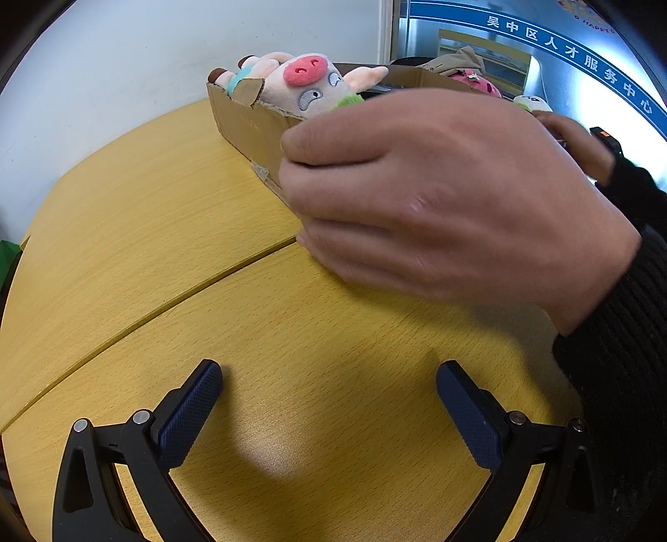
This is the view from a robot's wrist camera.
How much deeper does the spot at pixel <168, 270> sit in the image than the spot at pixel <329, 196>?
65 millimeters
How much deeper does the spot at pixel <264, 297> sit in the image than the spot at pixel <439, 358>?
21 millimeters
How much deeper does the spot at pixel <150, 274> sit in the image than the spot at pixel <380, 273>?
49 millimeters
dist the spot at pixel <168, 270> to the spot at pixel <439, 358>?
174 millimeters
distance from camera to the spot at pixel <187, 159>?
263 millimeters
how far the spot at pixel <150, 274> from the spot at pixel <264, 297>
92 millimeters
